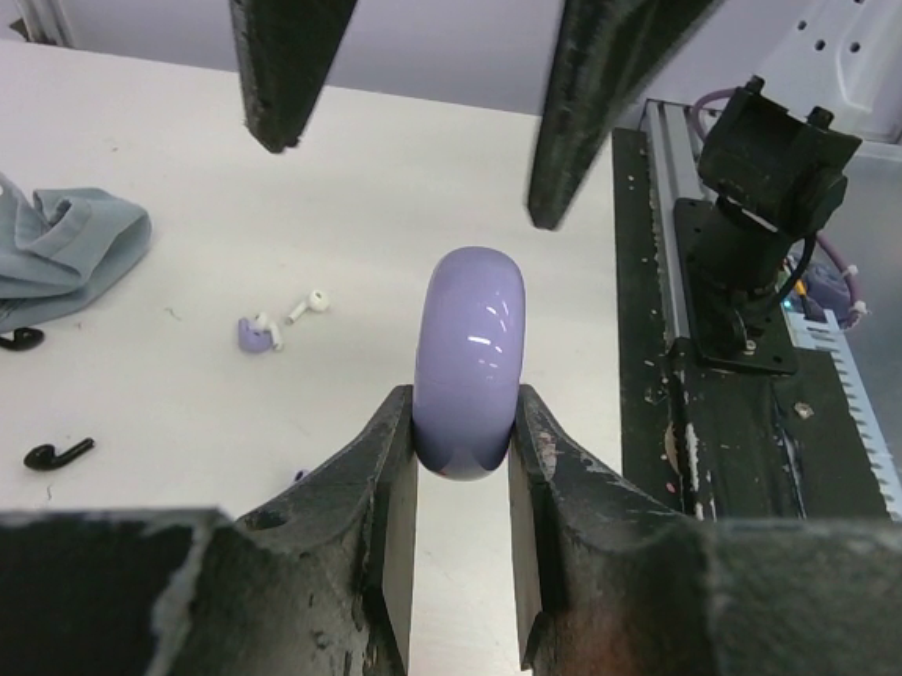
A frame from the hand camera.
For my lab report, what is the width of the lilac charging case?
2 centimetres
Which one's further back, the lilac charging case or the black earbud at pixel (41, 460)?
the black earbud
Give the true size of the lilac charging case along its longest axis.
5 centimetres
